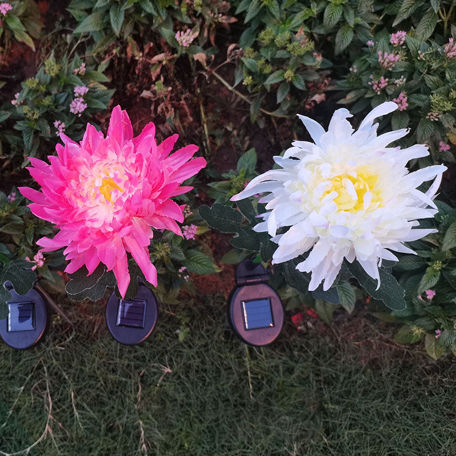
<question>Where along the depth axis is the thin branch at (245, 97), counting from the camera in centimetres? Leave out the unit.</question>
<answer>70.2</answer>
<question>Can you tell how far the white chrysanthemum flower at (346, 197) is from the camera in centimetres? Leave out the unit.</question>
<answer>41.5</answer>
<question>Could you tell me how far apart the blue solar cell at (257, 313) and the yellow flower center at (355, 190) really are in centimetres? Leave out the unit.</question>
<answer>27.8</answer>
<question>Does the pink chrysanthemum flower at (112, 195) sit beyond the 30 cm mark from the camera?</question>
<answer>Yes.</answer>
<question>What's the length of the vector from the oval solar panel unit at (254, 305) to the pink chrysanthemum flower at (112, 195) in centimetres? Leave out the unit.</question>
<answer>27.3</answer>
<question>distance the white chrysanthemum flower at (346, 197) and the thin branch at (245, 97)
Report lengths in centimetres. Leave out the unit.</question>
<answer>32.2</answer>
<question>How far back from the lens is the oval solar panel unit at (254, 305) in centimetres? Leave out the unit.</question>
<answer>65.8</answer>
